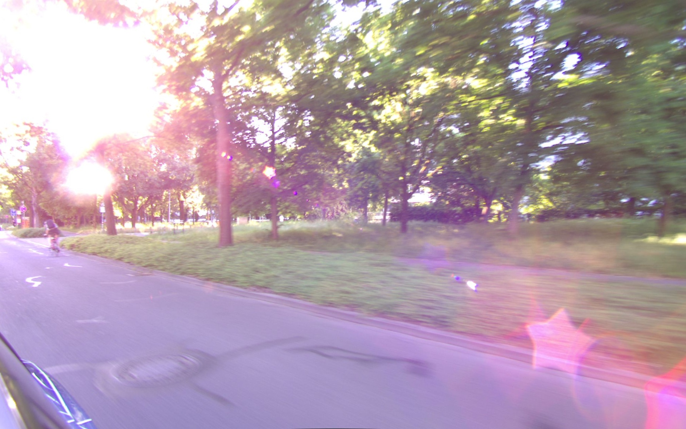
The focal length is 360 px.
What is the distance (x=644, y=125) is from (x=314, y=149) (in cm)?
1220

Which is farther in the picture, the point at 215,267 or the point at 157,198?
the point at 157,198

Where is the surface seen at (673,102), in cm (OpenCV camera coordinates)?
(808, -258, 858)

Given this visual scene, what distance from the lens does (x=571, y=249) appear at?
993 centimetres

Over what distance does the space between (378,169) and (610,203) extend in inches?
727

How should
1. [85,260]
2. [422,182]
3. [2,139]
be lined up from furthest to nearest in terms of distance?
1. [2,139]
2. [422,182]
3. [85,260]

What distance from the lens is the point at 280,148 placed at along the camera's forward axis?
20.0 meters

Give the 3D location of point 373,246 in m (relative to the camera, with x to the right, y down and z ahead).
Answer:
(1.36, 1.23, 13.52)

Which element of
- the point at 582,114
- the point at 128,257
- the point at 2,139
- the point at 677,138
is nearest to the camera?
the point at 582,114

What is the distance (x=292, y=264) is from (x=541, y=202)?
28.6 metres

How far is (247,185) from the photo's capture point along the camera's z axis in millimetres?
19347

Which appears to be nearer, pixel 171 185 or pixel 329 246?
pixel 329 246

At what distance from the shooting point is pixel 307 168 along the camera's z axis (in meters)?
17.8

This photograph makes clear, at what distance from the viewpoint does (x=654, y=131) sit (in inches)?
334

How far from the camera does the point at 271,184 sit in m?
18.2

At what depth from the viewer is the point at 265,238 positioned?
19.5 m

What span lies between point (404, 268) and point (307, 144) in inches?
473

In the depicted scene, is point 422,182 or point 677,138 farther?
point 422,182

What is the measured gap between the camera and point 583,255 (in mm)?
9116

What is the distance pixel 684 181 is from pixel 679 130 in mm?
1783

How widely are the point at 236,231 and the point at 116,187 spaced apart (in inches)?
694

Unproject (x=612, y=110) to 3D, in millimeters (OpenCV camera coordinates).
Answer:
(6007, -2185, 7794)

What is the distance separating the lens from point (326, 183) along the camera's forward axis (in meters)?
19.7
